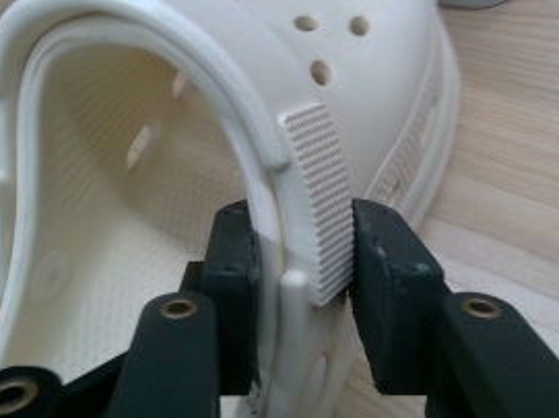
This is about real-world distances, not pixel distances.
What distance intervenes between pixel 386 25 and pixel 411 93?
0.062 feet

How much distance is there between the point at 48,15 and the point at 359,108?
0.231ft

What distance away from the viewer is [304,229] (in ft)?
0.273

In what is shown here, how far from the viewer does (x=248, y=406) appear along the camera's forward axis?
8.9 centimetres

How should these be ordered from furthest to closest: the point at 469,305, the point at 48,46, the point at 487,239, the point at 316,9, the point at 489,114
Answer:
the point at 489,114 → the point at 487,239 → the point at 316,9 → the point at 48,46 → the point at 469,305

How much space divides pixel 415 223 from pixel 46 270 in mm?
121

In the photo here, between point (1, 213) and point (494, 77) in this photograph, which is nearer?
point (1, 213)

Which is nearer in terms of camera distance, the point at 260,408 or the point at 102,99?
the point at 260,408

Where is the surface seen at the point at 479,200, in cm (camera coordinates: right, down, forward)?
(7.0, -0.3, 16.0)

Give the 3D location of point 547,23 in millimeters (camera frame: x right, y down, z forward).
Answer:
(110, -76, 186)

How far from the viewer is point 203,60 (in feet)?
0.254

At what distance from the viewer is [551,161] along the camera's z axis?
160mm

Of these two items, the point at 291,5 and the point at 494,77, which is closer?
the point at 291,5

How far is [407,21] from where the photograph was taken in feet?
0.403

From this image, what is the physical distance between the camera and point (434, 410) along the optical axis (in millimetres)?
72

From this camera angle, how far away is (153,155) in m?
0.162

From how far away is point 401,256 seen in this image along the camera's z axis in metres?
0.076

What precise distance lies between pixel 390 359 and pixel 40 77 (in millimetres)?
91

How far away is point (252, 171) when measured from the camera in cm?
8.2

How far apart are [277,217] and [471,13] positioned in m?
0.165

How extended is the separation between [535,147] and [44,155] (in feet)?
0.527

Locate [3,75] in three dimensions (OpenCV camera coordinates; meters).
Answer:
(-0.059, -0.029, 0.094)

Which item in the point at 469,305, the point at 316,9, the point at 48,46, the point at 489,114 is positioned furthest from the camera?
the point at 489,114
